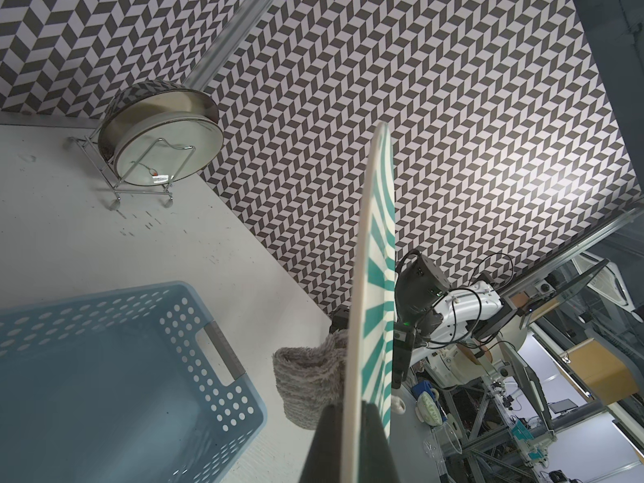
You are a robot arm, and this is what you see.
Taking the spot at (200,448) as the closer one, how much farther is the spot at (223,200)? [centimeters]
~42.7 centimetres.
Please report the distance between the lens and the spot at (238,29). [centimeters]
~62.9 centimetres.
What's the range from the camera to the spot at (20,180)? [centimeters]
~37.2 centimetres.
